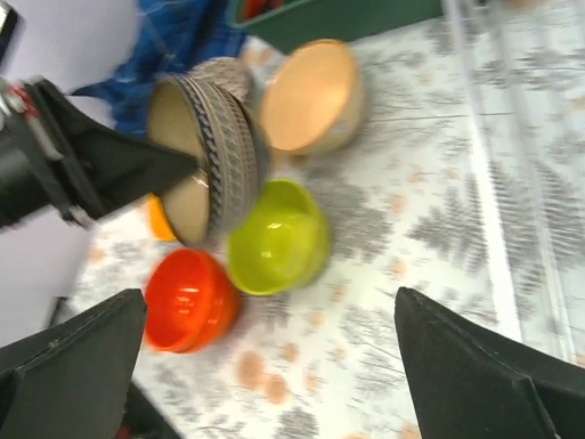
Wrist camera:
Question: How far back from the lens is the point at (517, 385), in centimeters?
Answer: Estimated at 7.6 cm.

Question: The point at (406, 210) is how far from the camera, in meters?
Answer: I'd estimate 0.393 m.

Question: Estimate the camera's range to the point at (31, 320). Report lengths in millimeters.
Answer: Close to 776 mm.

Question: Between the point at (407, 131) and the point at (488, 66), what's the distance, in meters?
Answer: Around 0.082 m.

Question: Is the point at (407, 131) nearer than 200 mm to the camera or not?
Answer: No.

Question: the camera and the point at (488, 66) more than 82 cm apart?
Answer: No.

